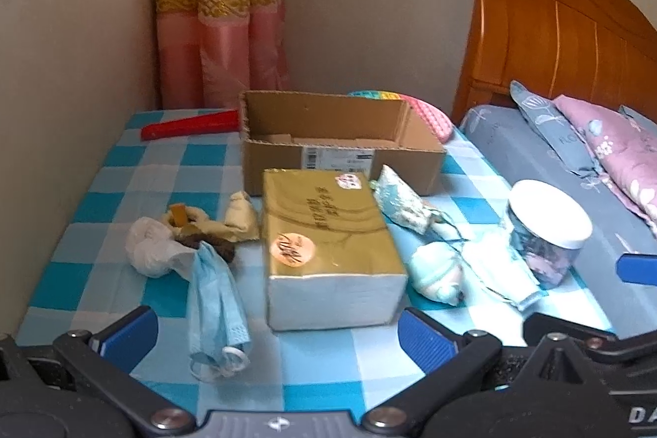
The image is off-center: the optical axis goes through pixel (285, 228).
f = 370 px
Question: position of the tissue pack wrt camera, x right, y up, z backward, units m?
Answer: (0.038, -0.031, -0.239)

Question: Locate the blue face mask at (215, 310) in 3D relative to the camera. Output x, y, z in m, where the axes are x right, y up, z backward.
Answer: (-0.040, -0.055, -0.226)

